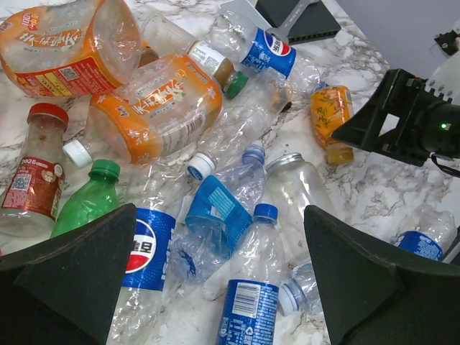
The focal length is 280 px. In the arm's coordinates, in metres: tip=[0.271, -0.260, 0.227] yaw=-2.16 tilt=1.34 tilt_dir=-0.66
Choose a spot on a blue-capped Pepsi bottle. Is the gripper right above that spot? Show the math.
Blue-capped Pepsi bottle: pixel (233, 35)
Where the gripper would land: (177, 261)
Error right in the image ≈ 0.051 m
Error up in the image ≈ 0.324 m
Image right, in the arm's axes = (cos(yaw), sin(yaw)) = (cos(-2.16), sin(-2.16)) = (-0.556, -0.831)
Image up, in the arm's axes = (-sin(yaw), cos(yaw)) = (0.831, -0.556)
Move = error right × image right + error up × image up = 0.051 × (-0.556, -0.831) + 0.324 × (0.831, -0.556) = (0.241, -0.223) m
Goal = tip + move = (0.271, -0.260) + (0.241, -0.223) = (0.512, -0.483) m
Distance to move = √(0.241² + (-0.223)²) = 0.328 m
Lined up (within 0.02 m)? 0.328 ≥ 0.02, so no
